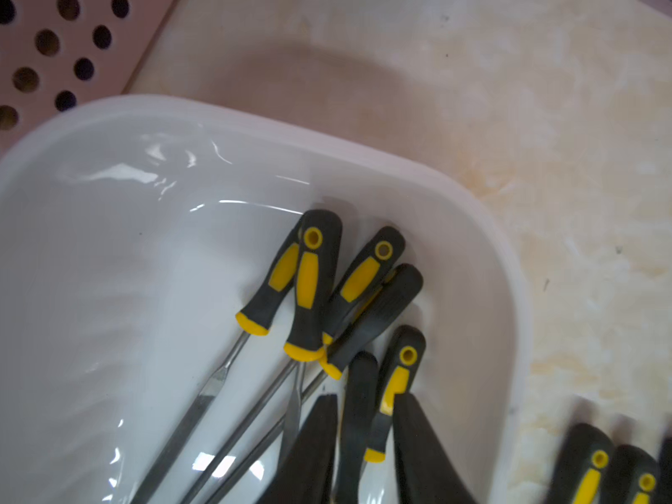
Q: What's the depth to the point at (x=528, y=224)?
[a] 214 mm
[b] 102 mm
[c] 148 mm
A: [c] 148 mm
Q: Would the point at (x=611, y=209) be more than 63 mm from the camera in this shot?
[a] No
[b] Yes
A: [b] Yes
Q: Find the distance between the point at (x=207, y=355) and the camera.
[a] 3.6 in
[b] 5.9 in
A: [b] 5.9 in
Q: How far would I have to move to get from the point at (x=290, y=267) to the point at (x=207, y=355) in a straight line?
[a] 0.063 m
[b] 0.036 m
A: [a] 0.063 m
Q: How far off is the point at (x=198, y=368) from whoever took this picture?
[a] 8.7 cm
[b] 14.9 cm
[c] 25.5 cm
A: [b] 14.9 cm
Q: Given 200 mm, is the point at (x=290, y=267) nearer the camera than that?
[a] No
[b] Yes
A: [b] Yes
